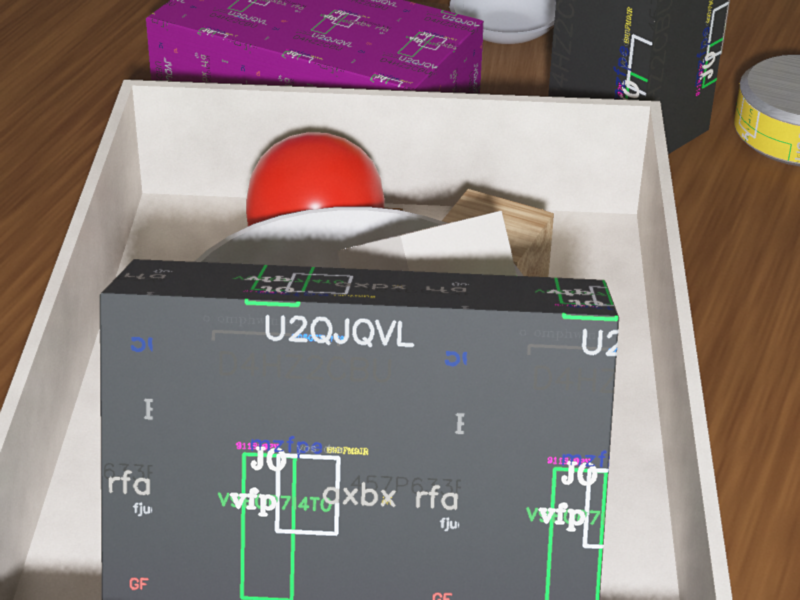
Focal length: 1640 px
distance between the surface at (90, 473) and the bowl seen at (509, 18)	0.509 meters
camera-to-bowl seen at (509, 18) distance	1.140 meters
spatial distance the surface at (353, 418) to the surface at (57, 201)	0.394 meters
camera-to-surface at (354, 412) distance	0.625 meters
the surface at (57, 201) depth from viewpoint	0.959 meters
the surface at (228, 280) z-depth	0.646 meters
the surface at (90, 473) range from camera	0.774 meters
